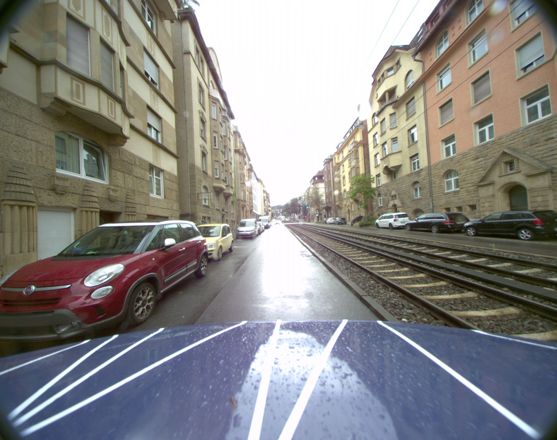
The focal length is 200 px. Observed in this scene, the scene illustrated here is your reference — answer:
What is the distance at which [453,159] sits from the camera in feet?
58.6

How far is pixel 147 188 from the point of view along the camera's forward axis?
33.9 feet

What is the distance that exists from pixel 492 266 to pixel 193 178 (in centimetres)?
1796

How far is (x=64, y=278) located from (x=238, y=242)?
13086mm

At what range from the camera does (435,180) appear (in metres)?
19.9

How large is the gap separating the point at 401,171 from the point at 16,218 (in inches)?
1228

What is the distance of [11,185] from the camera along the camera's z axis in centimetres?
494

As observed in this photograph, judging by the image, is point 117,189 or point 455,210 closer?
point 117,189

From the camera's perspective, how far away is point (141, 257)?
3413 millimetres

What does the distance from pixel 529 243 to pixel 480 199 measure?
8120 mm

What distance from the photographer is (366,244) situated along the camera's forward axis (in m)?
11.8

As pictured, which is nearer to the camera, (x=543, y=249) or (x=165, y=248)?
(x=165, y=248)

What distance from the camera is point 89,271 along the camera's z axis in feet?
9.08

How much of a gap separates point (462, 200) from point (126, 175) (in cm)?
2454

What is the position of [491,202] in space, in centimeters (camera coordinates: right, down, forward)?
(1586, -146, 1464)

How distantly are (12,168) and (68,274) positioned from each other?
506 centimetres

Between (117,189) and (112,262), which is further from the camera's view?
(117,189)

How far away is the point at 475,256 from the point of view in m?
6.83

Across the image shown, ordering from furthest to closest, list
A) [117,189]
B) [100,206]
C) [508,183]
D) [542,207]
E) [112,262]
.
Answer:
[508,183] > [542,207] > [117,189] > [100,206] > [112,262]

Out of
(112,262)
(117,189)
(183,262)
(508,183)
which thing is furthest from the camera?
(508,183)

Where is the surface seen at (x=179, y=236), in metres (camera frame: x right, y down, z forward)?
(-2.40, 0.35, 4.69)

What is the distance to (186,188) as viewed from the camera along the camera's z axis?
1637cm

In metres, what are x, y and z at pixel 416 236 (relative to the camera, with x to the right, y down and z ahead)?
(9.66, 1.03, 13.81)
